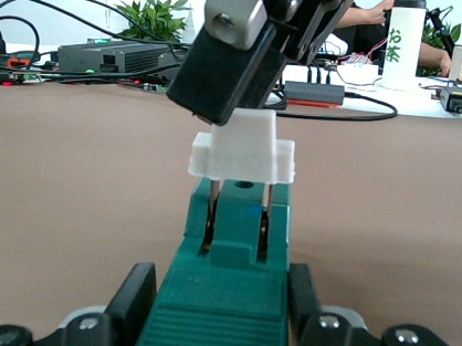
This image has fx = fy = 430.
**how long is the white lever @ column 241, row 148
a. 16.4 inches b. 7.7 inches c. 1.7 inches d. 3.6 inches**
c

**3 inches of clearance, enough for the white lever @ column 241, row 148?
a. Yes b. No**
a

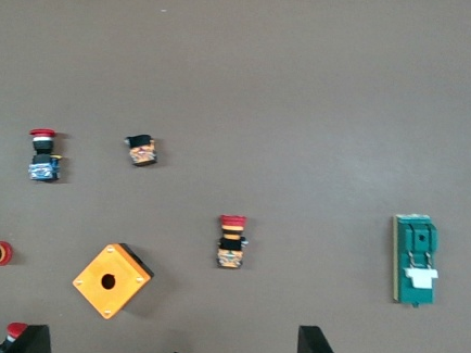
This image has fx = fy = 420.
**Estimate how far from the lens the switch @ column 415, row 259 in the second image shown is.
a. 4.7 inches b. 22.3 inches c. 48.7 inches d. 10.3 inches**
b

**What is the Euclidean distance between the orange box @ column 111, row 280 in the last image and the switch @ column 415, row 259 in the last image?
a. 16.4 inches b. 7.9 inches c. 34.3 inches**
a

